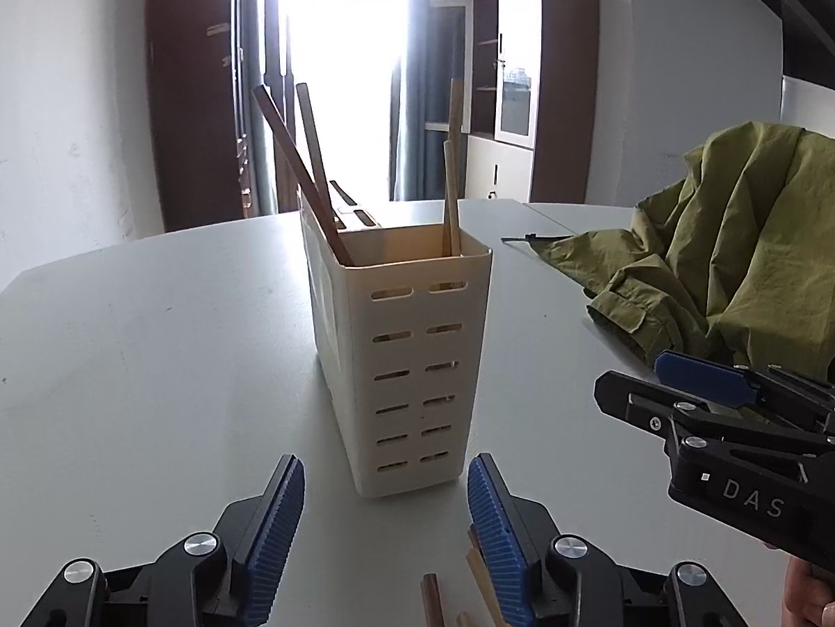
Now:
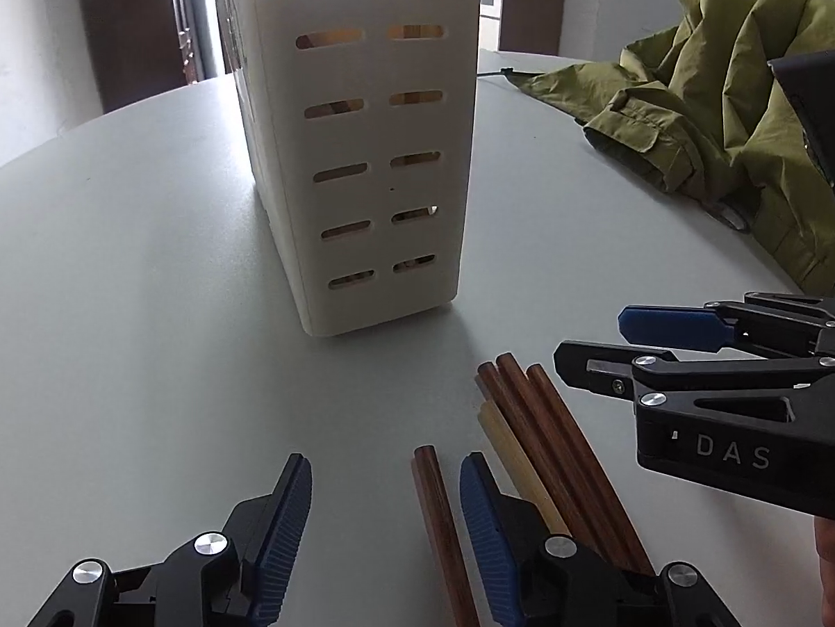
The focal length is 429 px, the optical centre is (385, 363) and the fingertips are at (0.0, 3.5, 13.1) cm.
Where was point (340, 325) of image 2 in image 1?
[382, 489]
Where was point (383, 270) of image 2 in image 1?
[414, 435]
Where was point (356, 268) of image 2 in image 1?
[396, 433]
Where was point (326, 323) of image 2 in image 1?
[373, 485]
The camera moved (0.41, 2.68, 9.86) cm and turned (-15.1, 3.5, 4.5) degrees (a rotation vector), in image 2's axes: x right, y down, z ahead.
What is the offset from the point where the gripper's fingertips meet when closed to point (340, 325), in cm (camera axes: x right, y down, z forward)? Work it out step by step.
Same point in image 1: (382, 489)
Lens distortion: too large to triangulate
Depth by eye ≈ 18.3 cm
Right of the camera = (x - centre x) · depth / focal length = (340 - 385) · 18.3 / 429 = -1.9 cm
Down from the camera = (y - centre y) · depth / focal length = (325 - 363) · 18.3 / 429 = -1.6 cm
From the fingertips = (right, down, depth) - fingertips = (-1.9, -1.6, 18.3) - (0.0, 3.5, 13.1) = (-1.9, -5.1, 5.2) cm
Between the fingers? no
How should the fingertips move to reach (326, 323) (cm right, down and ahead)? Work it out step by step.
Same point in image 1: (373, 485)
Lens distortion: too large to triangulate
Depth by eye ≈ 18.0 cm
Right of the camera = (x - centre x) · depth / focal length = (326 - 385) · 18.0 / 429 = -2.5 cm
Down from the camera = (y - centre y) · depth / focal length = (323 - 363) · 18.0 / 429 = -1.7 cm
From the fingertips = (right, down, depth) - fingertips = (-2.5, -1.7, 18.0) - (0.0, 3.5, 13.1) = (-2.5, -5.2, 4.9) cm
Between the fingers? no
